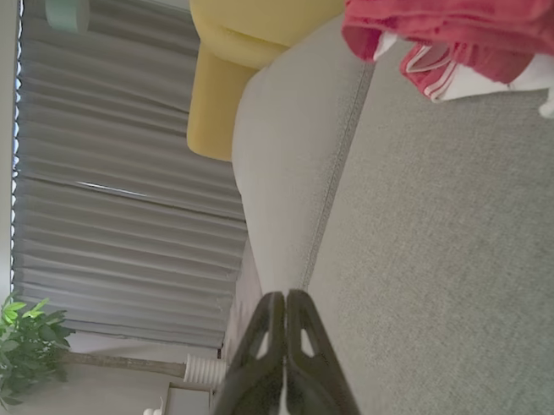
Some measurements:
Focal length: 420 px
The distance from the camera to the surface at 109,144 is 3.59 metres.
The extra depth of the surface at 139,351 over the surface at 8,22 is 0.50 metres.
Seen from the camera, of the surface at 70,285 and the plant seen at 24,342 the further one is the surface at 70,285.
